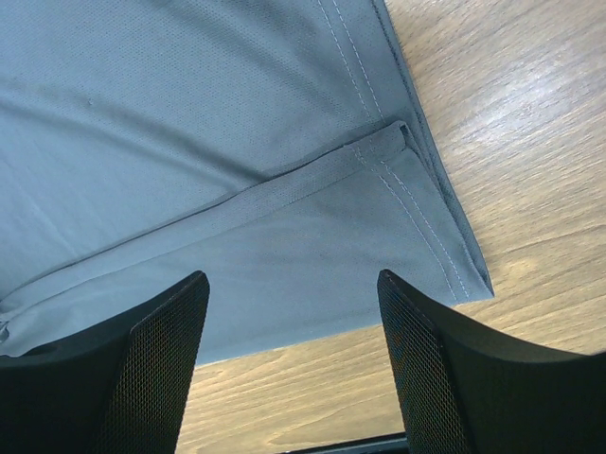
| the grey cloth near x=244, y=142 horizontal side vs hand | Left |
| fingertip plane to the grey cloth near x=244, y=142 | 8.7 centimetres |
